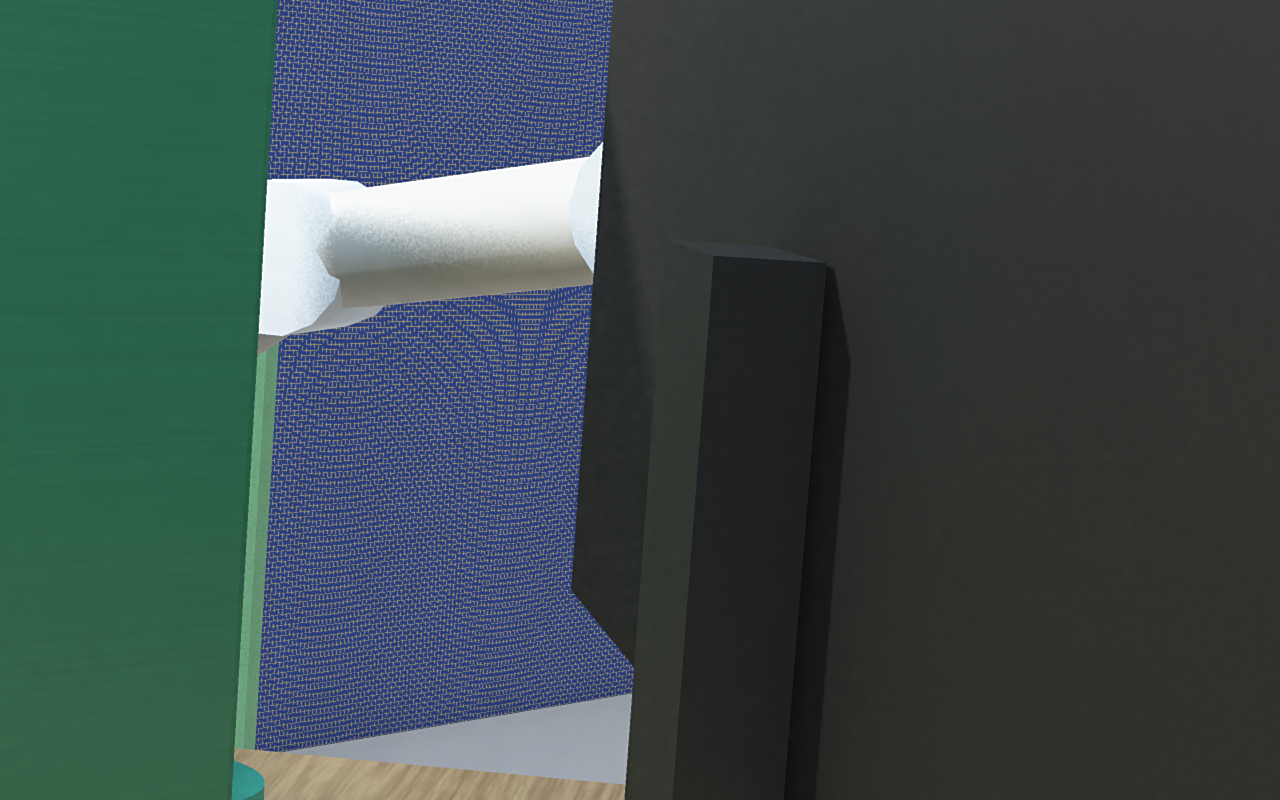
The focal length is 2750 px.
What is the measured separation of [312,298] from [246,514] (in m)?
0.348

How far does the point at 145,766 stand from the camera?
0.946 metres

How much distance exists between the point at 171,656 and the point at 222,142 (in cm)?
17.8

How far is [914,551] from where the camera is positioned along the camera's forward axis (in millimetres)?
522

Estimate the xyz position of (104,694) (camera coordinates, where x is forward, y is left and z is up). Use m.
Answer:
(0.930, 0.181, -0.100)

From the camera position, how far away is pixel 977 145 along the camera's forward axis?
0.496m

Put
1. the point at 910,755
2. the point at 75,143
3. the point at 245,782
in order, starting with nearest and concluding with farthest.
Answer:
the point at 910,755, the point at 75,143, the point at 245,782

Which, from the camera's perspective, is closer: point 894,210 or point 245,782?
point 894,210

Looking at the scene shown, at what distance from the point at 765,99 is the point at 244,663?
9.262 feet

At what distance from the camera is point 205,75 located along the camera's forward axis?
3.038 ft

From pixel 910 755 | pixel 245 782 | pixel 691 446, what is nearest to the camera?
pixel 910 755

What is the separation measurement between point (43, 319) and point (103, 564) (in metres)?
0.087

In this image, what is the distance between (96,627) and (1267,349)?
0.625 m

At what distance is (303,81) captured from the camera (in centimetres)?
449.1

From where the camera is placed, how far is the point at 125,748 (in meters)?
0.939

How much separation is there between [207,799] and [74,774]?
57 mm

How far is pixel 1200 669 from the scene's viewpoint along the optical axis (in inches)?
15.04

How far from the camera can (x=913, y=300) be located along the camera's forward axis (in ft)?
1.743

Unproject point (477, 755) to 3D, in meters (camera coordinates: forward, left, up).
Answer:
(4.721, 0.279, -0.611)

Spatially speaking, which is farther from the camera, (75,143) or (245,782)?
(245,782)

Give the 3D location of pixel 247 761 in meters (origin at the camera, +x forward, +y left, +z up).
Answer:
(1.251, 0.179, -0.165)

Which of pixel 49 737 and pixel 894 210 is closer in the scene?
pixel 894 210

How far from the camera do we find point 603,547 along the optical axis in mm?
854
